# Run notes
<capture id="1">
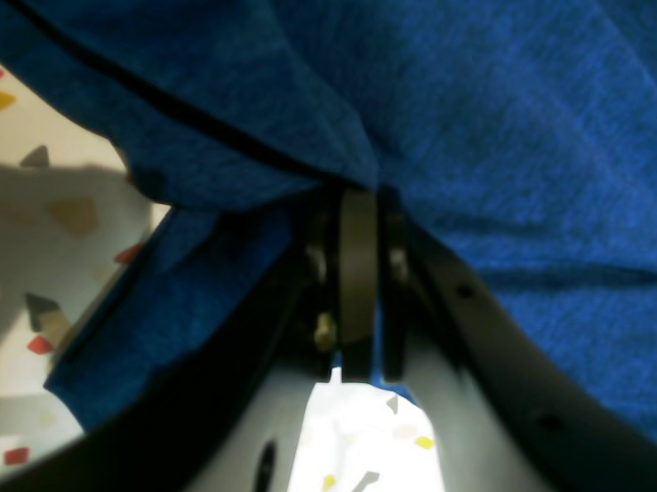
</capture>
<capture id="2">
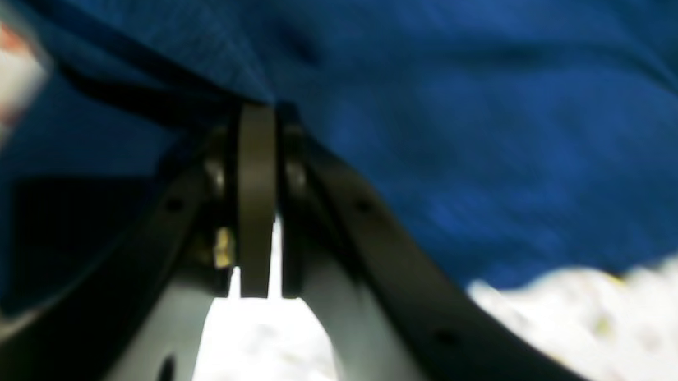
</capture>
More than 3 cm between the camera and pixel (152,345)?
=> yes
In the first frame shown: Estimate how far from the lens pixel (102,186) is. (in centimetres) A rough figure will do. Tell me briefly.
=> 13 cm.
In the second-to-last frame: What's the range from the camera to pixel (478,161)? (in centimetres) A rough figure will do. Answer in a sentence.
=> Pixel (478,161) sits about 12 cm away.
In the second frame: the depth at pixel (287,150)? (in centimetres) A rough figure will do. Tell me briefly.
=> 9 cm.
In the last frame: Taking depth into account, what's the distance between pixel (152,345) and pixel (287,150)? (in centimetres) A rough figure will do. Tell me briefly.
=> Roughly 5 cm.
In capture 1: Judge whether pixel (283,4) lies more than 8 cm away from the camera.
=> yes
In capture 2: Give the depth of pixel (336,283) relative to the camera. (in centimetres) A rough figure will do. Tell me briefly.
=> Maybe 8 cm.
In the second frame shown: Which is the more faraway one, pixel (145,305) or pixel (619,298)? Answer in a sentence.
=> Pixel (619,298) is the more distant one.
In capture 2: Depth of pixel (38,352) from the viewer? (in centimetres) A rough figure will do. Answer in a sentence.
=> Pixel (38,352) sits about 5 cm away.
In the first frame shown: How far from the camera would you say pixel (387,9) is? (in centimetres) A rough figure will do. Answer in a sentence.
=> It's roughly 11 cm from the lens.
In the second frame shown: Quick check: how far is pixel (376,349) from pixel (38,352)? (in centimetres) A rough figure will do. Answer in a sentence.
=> It comes to 5 cm.
